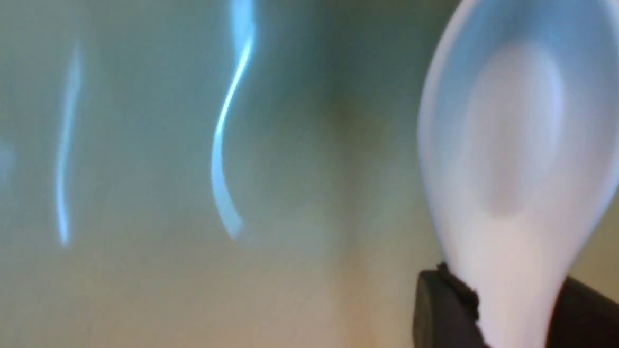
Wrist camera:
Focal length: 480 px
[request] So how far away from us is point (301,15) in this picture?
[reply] 7 inches
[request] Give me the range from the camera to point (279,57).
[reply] 7 inches
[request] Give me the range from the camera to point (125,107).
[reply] 7 inches
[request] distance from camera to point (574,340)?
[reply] 3 inches
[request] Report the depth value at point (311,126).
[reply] 7 inches
